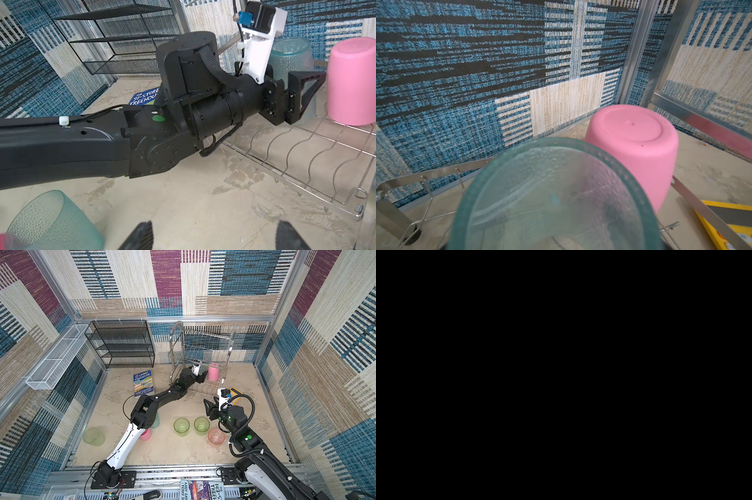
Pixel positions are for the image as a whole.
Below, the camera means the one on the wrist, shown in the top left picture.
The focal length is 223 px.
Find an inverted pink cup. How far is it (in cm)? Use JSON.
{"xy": [357, 80], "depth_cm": 29.8}
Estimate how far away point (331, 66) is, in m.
0.321
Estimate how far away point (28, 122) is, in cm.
21.7
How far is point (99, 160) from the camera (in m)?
0.229
